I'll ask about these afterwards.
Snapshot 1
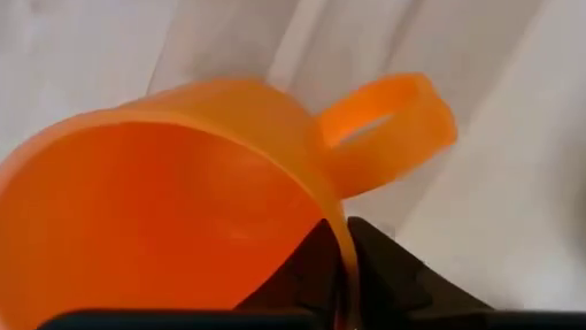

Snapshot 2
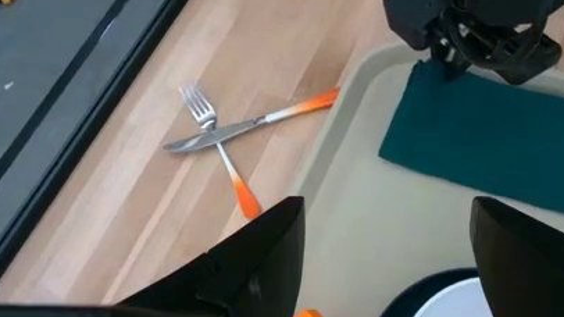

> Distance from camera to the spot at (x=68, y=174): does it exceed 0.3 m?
yes
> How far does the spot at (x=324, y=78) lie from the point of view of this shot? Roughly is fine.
0.56 m
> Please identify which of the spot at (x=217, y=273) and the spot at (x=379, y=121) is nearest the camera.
the spot at (x=217, y=273)
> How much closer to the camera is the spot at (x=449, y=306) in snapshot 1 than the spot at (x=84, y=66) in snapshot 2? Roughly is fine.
2.06 m
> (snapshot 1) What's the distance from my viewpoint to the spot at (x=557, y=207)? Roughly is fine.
0.19 m
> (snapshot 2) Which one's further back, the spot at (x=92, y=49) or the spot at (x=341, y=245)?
the spot at (x=92, y=49)
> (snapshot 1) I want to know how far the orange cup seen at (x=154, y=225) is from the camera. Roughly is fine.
0.15 m
